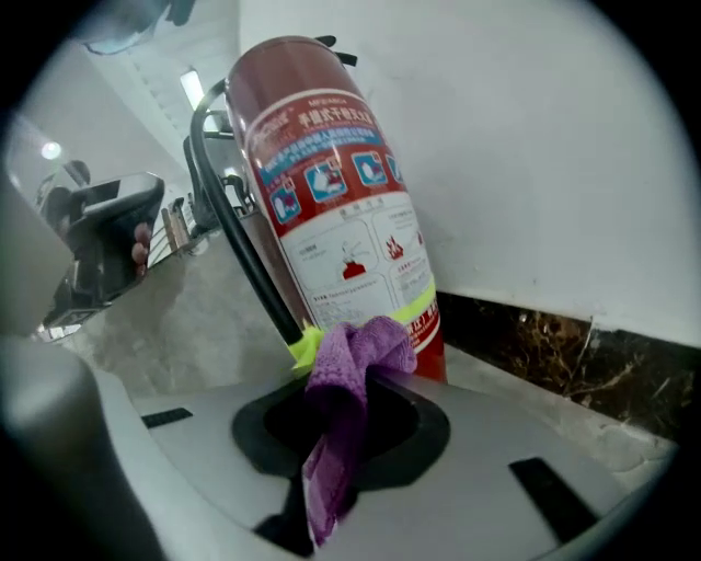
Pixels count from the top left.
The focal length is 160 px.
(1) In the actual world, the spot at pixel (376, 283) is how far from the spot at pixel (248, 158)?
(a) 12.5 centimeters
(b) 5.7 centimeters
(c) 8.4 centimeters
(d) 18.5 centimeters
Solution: a
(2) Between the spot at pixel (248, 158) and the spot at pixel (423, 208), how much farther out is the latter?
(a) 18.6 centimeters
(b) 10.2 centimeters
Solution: b
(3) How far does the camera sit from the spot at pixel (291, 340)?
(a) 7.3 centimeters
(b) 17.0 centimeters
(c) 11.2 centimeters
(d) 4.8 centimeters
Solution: c
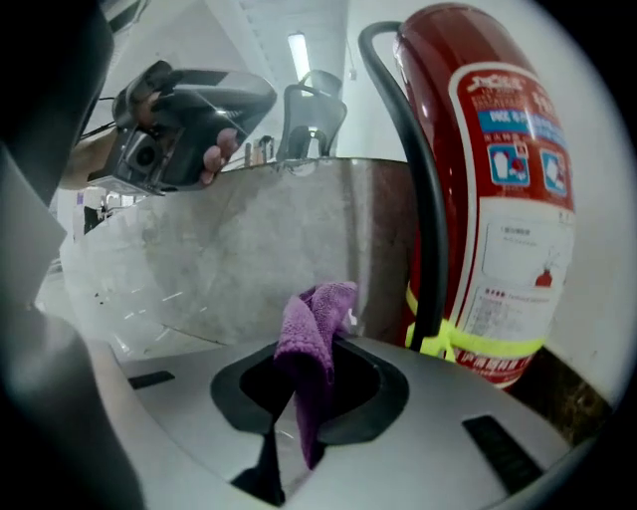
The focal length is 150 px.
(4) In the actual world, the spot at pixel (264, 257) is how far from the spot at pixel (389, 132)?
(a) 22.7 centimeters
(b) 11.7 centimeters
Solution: a
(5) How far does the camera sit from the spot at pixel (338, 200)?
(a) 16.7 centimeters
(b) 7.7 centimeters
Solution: a
